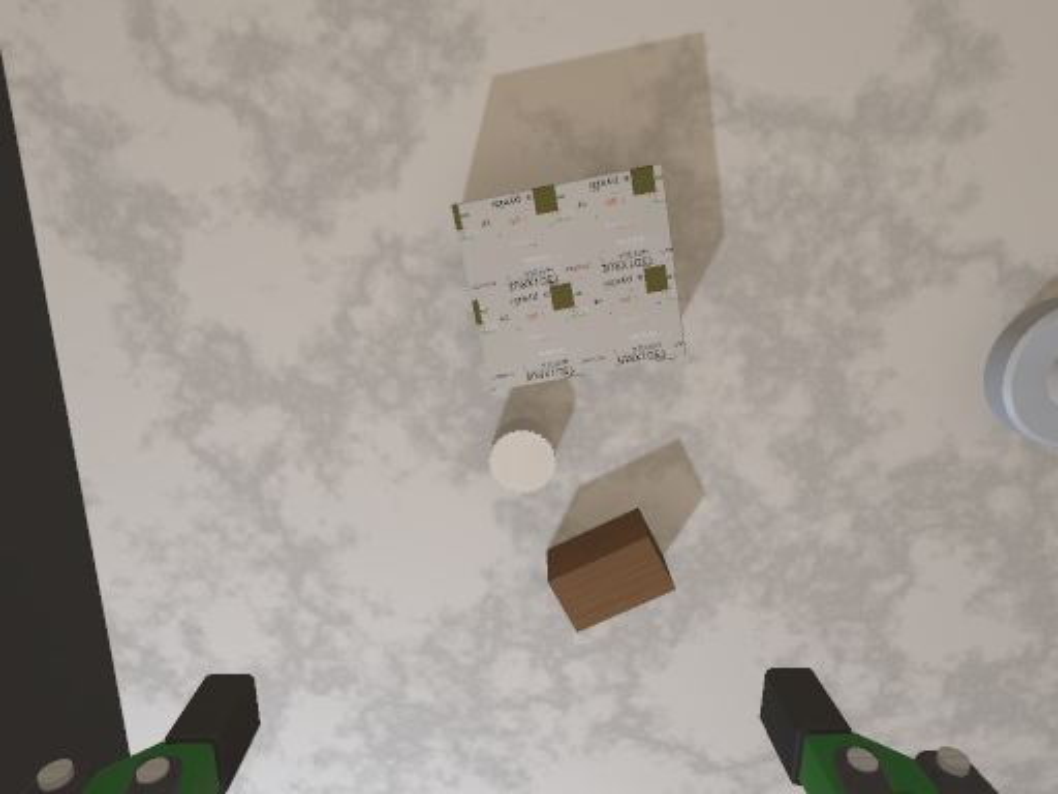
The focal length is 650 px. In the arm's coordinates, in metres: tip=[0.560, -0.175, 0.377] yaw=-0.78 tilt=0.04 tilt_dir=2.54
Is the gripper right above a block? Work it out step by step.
Block: pixel (608, 571)
Going straight down, the gripper lands at: (529, 367)
Offset right in the picture ~ 0.050 m
Offset up in the picture ~ -0.118 m
Picture right, in the arm's axes = (cos(yaw), sin(yaw)) = (cos(-0.78), sin(-0.78)) = (0.711, -0.703)
Picture up, in the arm's axes = (-sin(yaw), cos(yaw)) = (0.703, 0.711)
Move = offset right * picture right + offset up * picture up = 0.050 * (0.711, -0.703) + (-0.118) * (0.703, 0.711) = (-0.047, -0.119) m
New position = tip + move = (0.560, -0.175) + (-0.047, -0.119) = (0.513, -0.294) m
Length of the move = sqrt((-0.047)**2 + (-0.119)**2) = 0.128 m
Lined up (within 0.02 m)? 0.128 >= 0.02, so no
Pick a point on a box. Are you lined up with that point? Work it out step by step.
Box: pixel (573, 278)
Going straight down, the gripper lands at: (529, 367)
Offset right in the picture ~ 0.023 m
Offset up in the picture ~ 0.059 m
Picture right, in the arm's axes = (cos(yaw), sin(yaw)) = (cos(-0.78), sin(-0.78)) = (0.711, -0.703)
Picture up, in the arm's axes = (-sin(yaw), cos(yaw)) = (0.703, 0.711)
Move = offset right * picture right + offset up * picture up = 0.023 * (0.711, -0.703) + 0.059 * (0.703, 0.711) = (0.058, 0.026) m
New position = tip + move = (0.560, -0.175) + (0.058, 0.026) = (0.618, -0.149) m
Length of the move = sqrt(0.058**2 + 0.026**2) = 0.064 m
Lined up (within 0.02 m)? 0.064 >= 0.02, so no
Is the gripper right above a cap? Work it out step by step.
Cap: pixel (523, 455)
Going straight down, the gripper lands at: (529, 367)
Offset right in the picture ~ -0.002 m
Offset up in the picture ~ -0.049 m
Picture right, in the arm's axes = (cos(yaw), sin(yaw)) = (cos(-0.78), sin(-0.78)) = (0.711, -0.703)
Picture up, in the arm's axes = (-sin(yaw), cos(yaw)) = (0.703, 0.711)
Move = offset right * picture right + offset up * picture up = -0.002 * (0.711, -0.703) + (-0.049) * (0.703, 0.711) = (-0.036, -0.033) m
New position = tip + move = (0.560, -0.175) + (-0.036, -0.033) = (0.524, -0.208) m
Length of the move = sqrt((-0.036)**2 + (-0.033)**2) = 0.049 m
Lined up (within 0.02 m)? 0.049 >= 0.02, so no
